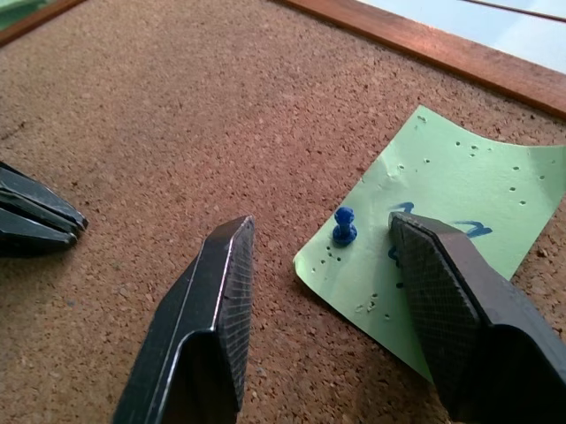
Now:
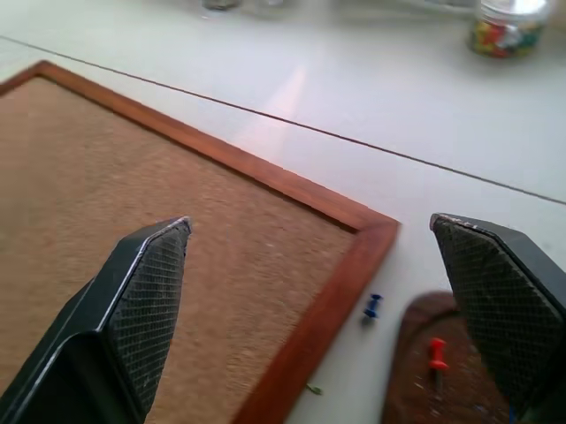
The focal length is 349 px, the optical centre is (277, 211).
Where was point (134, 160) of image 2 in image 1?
[314, 71]
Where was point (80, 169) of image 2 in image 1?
[221, 77]
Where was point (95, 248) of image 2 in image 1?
[253, 222]
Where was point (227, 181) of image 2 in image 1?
[515, 127]
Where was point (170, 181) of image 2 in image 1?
[388, 114]
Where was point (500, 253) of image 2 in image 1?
on the gripper
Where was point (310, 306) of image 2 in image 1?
out of view
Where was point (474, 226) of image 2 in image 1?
on the gripper
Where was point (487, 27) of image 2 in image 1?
out of view
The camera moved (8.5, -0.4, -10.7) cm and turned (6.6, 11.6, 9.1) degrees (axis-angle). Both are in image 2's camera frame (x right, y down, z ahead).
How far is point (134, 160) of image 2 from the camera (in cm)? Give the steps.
Same point in image 1: (314, 71)
Lens distortion: small
Without the rotation = (314, 71) rotated by (-6.6, -11.6, -9.1) degrees = (224, 117)
Shift in x = 224 - 134 = 90 px
Pixels from centre = 224 - 277 = -53 px
Depth = (focal length × move right - pixels from centre × move ahead) / shift = (349 × 8.5 - (-53) × (-10.7)) / 90 = (2966.5 - 567.1) / 90 = 2399.4 / 90 = 26.7 cm
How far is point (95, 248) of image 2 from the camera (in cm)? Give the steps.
Same point in image 1: (253, 222)
Lens distortion: small
Without the rotation = (253, 222) rotated by (-6.6, -11.6, -9.1) degrees = (185, 273)
Shift in x = 185 - 95 = 90 px
Pixels from centre = 185 - 277 = -92 px
Depth = (focal length × move right - pixels from centre × move ahead) / shift = (349 × 8.5 - (-92) × (-10.7)) / 90 = (2966.5 - 984.4) / 90 = 1982.1 / 90 = 22.0 cm
